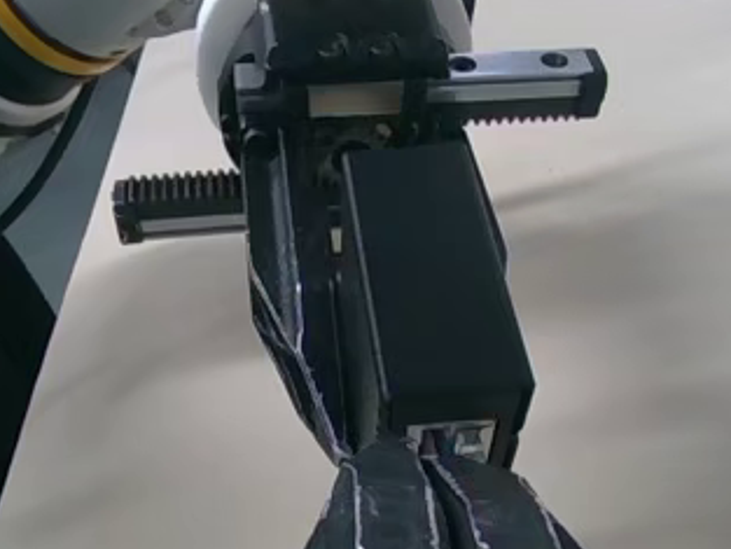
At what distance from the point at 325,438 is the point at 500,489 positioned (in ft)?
0.205

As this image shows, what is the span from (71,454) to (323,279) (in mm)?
216

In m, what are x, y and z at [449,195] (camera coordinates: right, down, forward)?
(0.012, -0.011, 0.137)

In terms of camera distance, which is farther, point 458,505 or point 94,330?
point 94,330

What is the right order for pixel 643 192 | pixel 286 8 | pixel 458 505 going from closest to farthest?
pixel 458 505 < pixel 286 8 < pixel 643 192

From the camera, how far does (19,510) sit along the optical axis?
321 mm

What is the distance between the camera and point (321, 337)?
0.485 feet

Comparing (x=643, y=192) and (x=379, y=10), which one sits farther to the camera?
(x=643, y=192)

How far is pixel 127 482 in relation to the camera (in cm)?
31.2

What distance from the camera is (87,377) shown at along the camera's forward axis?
365 mm

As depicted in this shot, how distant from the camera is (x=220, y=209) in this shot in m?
0.198

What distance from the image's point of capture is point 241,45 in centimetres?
20.8

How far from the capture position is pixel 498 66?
0.630ft

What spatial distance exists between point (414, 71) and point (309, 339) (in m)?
0.064

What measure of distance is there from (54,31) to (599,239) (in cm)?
18.6

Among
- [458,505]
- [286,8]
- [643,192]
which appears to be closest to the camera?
[458,505]

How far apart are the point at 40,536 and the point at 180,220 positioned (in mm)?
166

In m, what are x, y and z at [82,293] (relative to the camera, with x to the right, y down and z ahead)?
(-0.128, 0.009, 0.416)

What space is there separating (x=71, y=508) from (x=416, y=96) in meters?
0.205

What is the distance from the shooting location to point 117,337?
0.377 metres

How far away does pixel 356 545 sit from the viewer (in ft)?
0.231

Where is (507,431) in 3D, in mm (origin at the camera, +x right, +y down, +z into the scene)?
(16, 18, 105)
